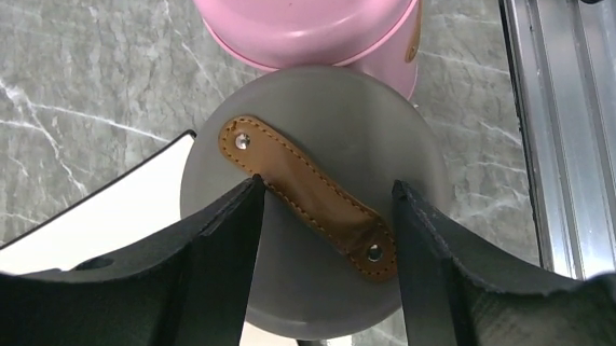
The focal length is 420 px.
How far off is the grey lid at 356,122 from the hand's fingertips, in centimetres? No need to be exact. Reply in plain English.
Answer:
The grey lid at 356,122 is located 3 centimetres from the end effector's fingertips.
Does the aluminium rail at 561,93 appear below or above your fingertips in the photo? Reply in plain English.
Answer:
The aluminium rail at 561,93 appears above the fingertips in the photo.
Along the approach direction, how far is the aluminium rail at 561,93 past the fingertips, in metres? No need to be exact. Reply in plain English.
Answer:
Looking down the gripper's axis, the fingertips are behind the aluminium rail at 561,93 by 0.14 metres.
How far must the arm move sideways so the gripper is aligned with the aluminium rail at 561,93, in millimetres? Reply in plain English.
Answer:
The left-right offset of the aluminium rail at 561,93 with respect to the end effector is 163 millimetres to the right.
